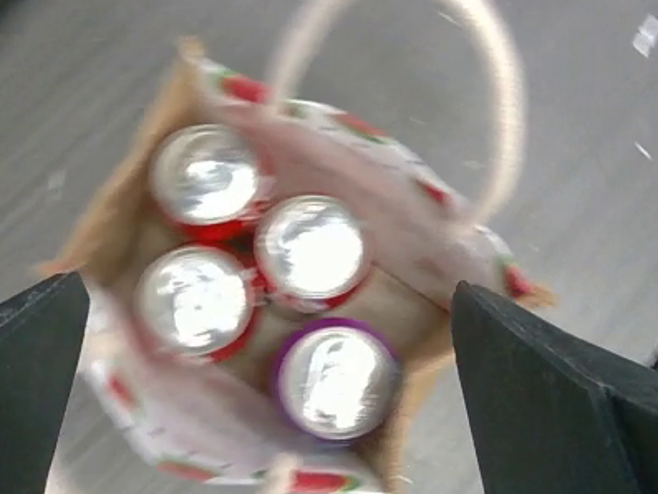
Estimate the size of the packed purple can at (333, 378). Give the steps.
Actual size ≈ 5.9 cm
Opposite edges: (293, 338), (379, 424)
Apparent size = √((379 - 293)² + (424 - 338)²) = 122 px
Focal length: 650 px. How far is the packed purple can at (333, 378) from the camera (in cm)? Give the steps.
Depth = focal length × actual size / apparent size = 650 × 5.9 / 122 = 31.4 cm
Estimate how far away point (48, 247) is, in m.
0.447
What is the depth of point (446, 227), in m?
0.317
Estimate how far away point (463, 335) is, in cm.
14.1
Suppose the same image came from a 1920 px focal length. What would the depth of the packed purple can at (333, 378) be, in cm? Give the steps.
Depth = focal length × actual size / apparent size = 1920 × 5.9 / 122 = 92.9 cm
